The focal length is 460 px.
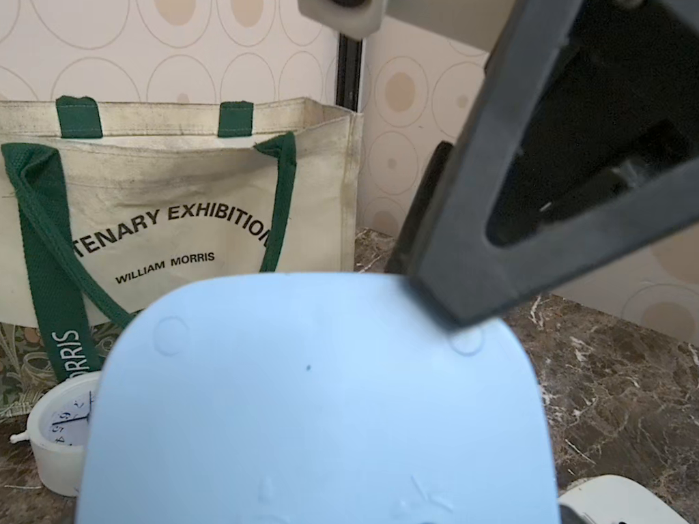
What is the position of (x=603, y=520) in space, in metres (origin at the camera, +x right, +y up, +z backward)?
(0.161, -0.156, -0.304)

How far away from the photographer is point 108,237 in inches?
12.50

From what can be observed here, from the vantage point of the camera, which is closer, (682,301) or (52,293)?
(52,293)

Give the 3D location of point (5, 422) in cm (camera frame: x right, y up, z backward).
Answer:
(-29.9, -13.0, -37.3)

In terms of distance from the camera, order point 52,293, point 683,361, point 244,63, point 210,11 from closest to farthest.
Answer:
1. point 52,293
2. point 683,361
3. point 210,11
4. point 244,63

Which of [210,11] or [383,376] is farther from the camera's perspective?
[210,11]

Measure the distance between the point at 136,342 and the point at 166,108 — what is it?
0.464 metres

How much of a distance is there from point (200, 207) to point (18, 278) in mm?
143

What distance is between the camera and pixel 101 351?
373 millimetres

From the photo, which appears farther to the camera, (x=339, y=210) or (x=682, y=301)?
(x=682, y=301)

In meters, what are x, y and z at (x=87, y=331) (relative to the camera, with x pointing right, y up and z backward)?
(-0.211, -0.052, -0.351)

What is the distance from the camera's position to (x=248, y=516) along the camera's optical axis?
0.077 metres

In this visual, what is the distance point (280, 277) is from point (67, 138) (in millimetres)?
450

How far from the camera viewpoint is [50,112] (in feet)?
1.388

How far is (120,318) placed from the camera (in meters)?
0.326

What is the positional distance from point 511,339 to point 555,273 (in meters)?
0.015

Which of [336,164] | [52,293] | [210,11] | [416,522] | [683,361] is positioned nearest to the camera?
[416,522]

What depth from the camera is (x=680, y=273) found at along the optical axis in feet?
2.015

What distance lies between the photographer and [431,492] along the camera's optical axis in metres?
0.083

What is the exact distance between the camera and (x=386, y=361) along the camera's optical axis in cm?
8.7

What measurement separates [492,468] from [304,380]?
0.037m

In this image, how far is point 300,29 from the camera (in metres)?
0.716

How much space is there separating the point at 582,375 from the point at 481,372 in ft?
1.541
